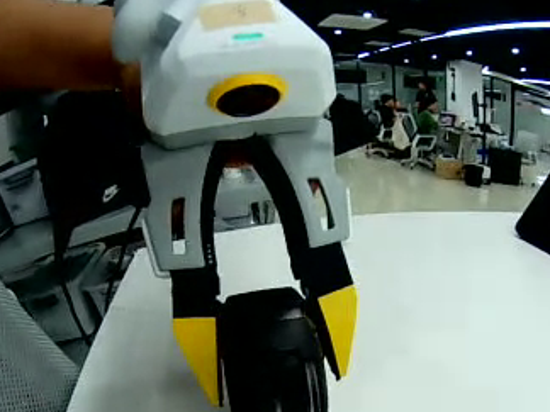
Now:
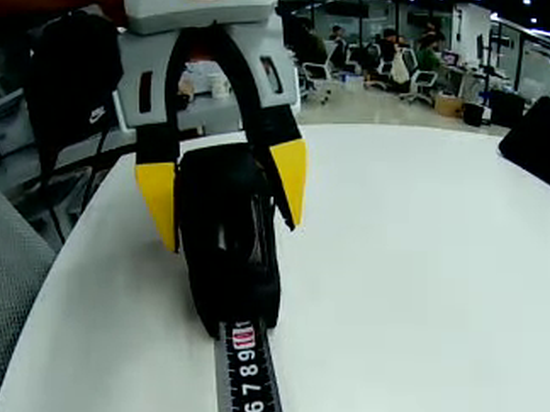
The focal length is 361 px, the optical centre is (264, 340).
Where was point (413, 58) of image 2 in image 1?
[412, 123]
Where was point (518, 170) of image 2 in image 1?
[535, 251]
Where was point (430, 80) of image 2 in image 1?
[429, 144]
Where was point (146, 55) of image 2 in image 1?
[176, 175]
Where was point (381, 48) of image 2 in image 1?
[380, 114]
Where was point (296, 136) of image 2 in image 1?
[348, 281]
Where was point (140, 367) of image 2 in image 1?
out of view
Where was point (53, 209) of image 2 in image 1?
[66, 285]
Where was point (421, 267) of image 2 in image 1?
[461, 394]
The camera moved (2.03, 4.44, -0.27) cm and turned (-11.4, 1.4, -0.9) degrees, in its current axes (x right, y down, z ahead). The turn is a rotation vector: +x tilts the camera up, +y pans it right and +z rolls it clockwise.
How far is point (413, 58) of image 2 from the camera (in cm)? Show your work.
Match in image 1: (412, 123)
Lens distortion: too large to triangulate
Depth ~ 317.2 cm
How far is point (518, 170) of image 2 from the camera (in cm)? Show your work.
Match in image 1: (535, 251)
Lens distortion: too large to triangulate
Depth ~ 36.7 cm
